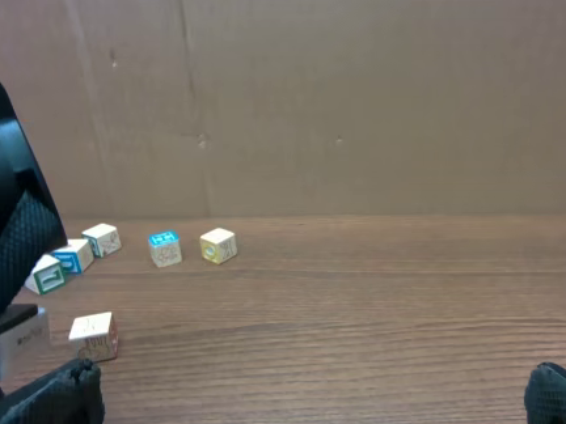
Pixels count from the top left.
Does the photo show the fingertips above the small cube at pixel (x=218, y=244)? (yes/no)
No

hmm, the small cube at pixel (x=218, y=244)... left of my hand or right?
Left

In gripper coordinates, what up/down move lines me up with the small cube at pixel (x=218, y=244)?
15.5 centimeters down

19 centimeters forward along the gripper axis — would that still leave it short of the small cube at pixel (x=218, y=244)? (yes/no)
Yes

